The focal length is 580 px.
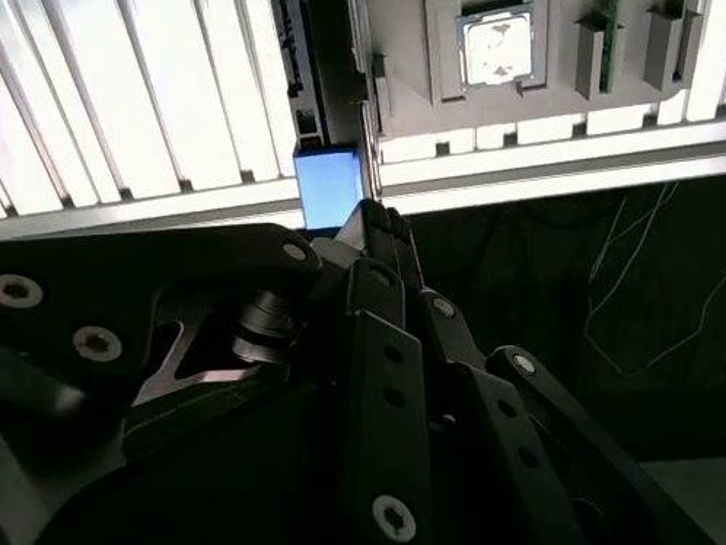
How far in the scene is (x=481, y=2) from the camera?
293mm

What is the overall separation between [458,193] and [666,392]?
1.519 metres

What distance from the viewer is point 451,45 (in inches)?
11.64

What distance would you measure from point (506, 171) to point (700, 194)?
113.1 cm

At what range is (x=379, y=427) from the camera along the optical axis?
0.077 metres

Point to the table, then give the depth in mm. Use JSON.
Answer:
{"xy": [89, 77], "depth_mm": 316}

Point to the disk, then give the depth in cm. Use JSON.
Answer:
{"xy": [325, 184], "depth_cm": 18.3}

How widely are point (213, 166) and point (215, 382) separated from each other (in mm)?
266

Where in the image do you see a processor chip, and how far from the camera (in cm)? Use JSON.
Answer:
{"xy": [497, 48], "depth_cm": 29.4}

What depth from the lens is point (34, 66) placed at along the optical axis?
0.312 meters

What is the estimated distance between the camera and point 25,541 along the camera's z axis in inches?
2.45

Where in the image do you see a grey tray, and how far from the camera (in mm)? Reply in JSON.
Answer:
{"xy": [408, 107], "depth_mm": 322}

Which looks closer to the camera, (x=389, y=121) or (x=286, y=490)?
(x=286, y=490)

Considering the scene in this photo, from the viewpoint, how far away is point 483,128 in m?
0.337

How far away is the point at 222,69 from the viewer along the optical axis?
0.316 meters

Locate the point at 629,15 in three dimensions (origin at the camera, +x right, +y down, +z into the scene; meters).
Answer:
(0.134, -0.130, 0.297)

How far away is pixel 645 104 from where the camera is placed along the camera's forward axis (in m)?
0.324

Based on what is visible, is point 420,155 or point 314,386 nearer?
point 314,386

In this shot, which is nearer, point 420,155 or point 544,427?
point 544,427

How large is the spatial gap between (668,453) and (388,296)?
194.7 cm

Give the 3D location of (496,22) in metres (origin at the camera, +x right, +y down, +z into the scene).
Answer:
(0.065, -0.123, 0.287)
